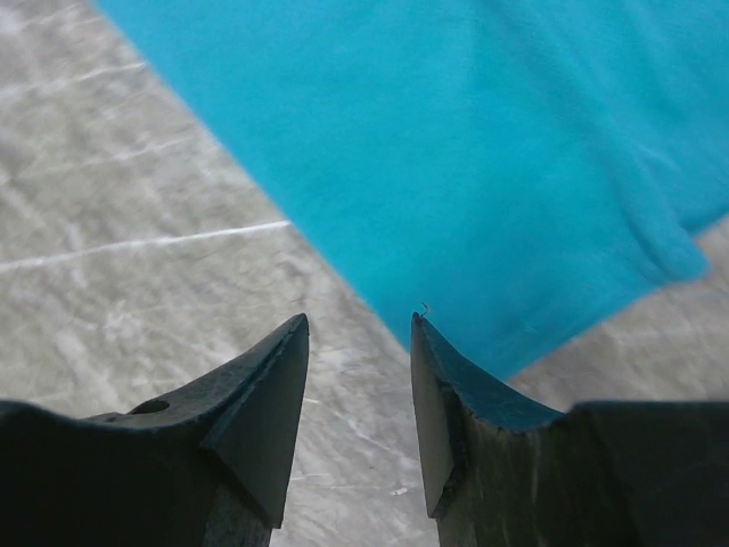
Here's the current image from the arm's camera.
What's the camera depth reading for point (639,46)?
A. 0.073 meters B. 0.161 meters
B.
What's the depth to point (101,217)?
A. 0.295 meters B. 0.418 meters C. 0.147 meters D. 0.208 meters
D.
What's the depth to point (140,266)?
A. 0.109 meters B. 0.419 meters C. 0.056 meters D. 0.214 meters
D.
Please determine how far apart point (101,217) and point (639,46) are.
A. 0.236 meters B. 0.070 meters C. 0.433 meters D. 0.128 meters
A.
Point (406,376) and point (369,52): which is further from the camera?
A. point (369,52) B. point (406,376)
B.
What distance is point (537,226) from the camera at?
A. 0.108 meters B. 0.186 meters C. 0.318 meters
B.
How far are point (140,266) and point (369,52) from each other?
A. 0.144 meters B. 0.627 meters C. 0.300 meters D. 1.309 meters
A.
